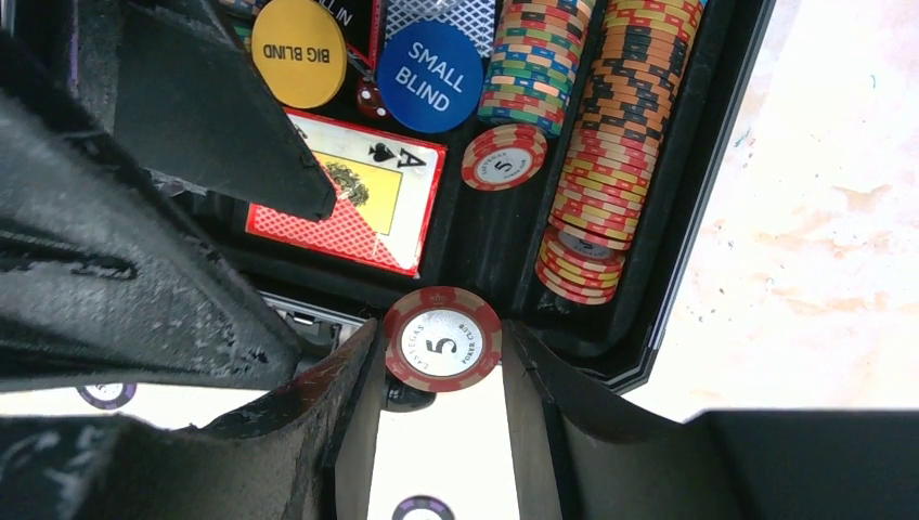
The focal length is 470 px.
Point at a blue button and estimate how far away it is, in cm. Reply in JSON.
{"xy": [429, 69], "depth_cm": 21.3}
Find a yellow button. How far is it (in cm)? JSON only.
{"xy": [298, 40], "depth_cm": 21.1}
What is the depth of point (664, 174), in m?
0.21
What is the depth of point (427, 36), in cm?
21.0
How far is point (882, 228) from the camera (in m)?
0.24
